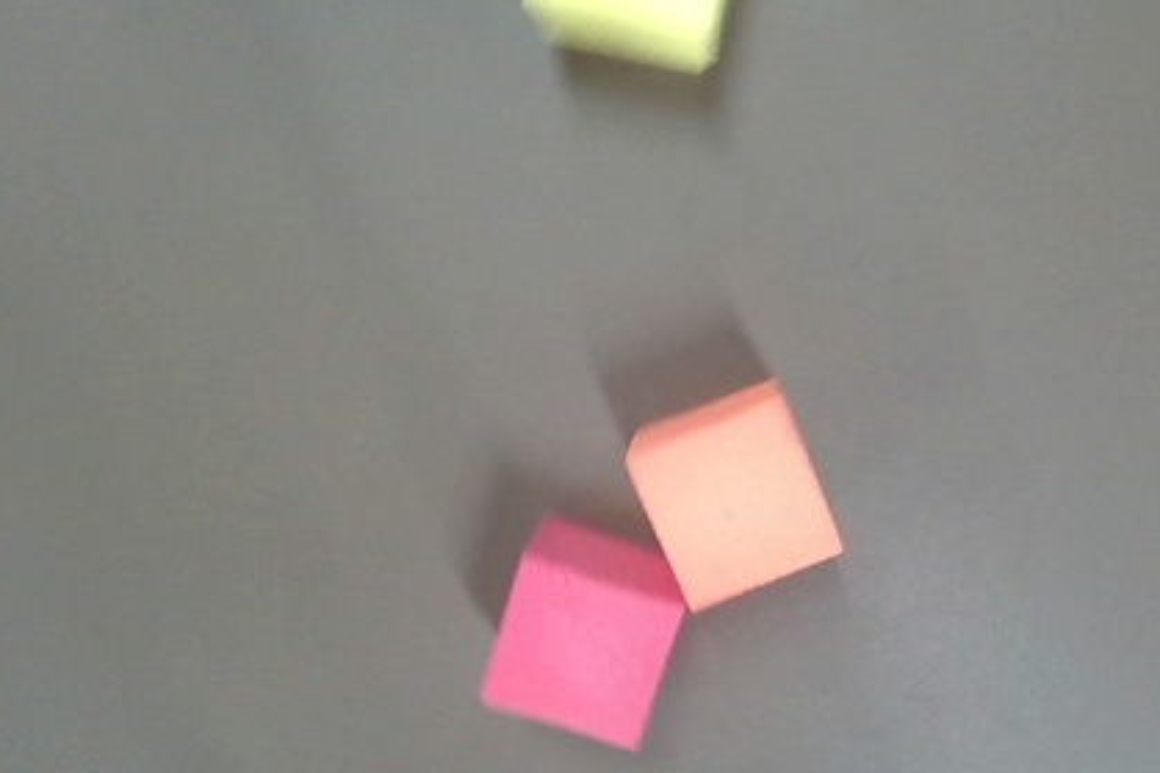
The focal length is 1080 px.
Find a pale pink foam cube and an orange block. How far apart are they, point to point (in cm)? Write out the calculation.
Pale pink foam cube: pixel (593, 610), depth ≈ 39.1 cm
Orange block: pixel (723, 472), depth ≈ 38.1 cm
Offset in the image plane ≈ 6.9 cm
Depth offset = 39.1 − 38.1 = 1.0 cm
Distance = √(offset in the image plane² + depth offset²) = √(6.9² + 1.0²) = 7.0 cm
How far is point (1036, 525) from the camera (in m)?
0.45
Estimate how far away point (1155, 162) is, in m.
0.42
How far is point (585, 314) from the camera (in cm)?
42.7
